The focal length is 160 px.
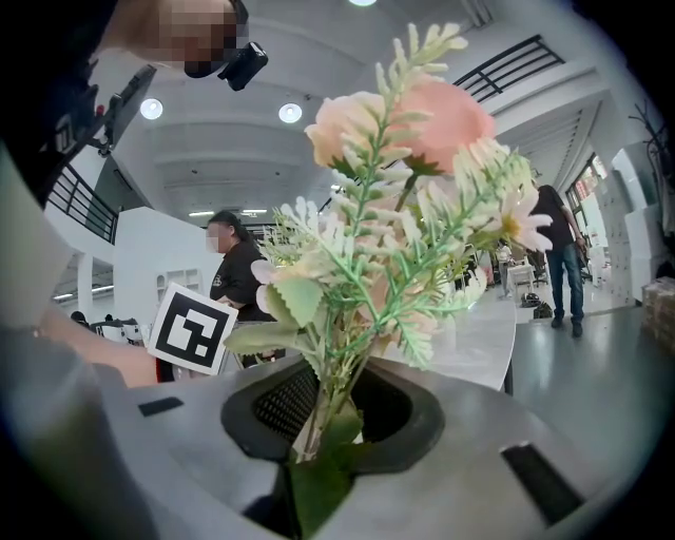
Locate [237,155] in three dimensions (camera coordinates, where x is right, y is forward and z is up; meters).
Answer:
(-3.015, 3.682, 3.566)

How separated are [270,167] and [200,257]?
384.1 cm

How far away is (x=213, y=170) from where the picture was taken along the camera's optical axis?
3.690 metres

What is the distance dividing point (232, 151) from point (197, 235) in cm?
292.8

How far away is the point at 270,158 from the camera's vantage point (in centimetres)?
425.8

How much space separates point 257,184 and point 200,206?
93.32 inches

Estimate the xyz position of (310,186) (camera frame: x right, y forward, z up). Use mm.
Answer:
(-992, 5344, 3198)

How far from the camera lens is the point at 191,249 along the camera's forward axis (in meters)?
2.484

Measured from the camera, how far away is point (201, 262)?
2579 mm

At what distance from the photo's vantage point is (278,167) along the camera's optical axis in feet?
15.302

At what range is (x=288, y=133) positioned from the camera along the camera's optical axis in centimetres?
364.9

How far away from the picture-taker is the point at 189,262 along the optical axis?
2.389m

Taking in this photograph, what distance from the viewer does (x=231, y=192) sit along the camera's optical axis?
4.767m

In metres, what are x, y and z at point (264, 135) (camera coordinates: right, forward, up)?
(-2.097, 3.452, 3.942)

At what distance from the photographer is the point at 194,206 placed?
14.628 feet

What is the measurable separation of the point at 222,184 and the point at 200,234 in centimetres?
290.6

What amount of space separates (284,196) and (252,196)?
1.272 m
